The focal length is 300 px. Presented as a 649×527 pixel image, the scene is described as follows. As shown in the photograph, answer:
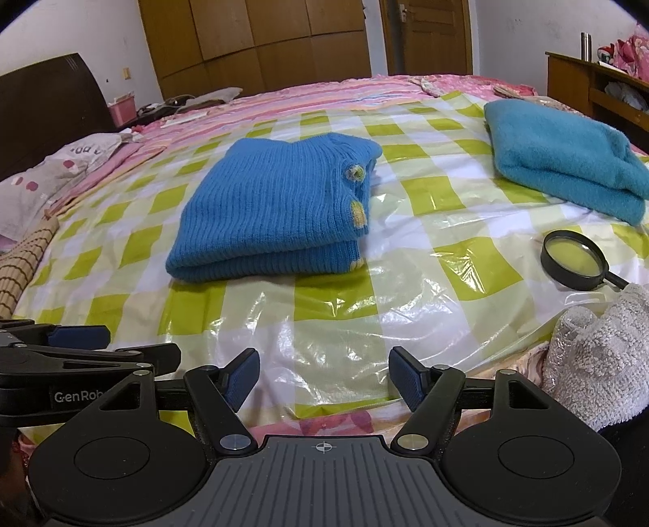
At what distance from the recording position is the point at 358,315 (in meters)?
0.19

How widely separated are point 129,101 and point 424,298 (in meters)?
1.88

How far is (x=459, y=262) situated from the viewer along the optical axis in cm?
20.9

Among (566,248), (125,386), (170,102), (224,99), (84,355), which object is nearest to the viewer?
(125,386)

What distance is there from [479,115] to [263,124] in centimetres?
46.2

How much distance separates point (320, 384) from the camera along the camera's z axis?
16.2cm

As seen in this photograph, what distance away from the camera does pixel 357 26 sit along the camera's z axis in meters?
1.65

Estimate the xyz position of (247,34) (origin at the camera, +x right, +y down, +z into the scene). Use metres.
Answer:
(-0.577, -1.802, 1.620)

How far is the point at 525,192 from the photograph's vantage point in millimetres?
267

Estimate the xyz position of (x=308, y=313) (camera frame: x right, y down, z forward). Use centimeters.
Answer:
(-1.1, 2.2, 19.6)

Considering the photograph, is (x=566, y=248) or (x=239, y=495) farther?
(x=566, y=248)

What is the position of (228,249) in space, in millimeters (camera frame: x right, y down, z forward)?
(-71, -22, 212)

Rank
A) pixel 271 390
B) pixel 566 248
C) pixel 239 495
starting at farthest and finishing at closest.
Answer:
1. pixel 566 248
2. pixel 271 390
3. pixel 239 495

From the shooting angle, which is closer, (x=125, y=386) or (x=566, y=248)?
(x=125, y=386)

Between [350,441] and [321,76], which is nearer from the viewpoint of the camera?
[350,441]

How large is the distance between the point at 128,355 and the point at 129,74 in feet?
7.63

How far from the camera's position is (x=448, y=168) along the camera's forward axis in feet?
1.02

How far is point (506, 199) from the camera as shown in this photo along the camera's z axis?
0.26 meters

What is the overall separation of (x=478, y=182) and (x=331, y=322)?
0.763 feet

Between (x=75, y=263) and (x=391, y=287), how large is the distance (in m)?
0.41

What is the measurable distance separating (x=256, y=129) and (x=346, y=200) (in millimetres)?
483

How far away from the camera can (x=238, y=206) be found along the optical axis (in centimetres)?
23.0

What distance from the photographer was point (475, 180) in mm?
292
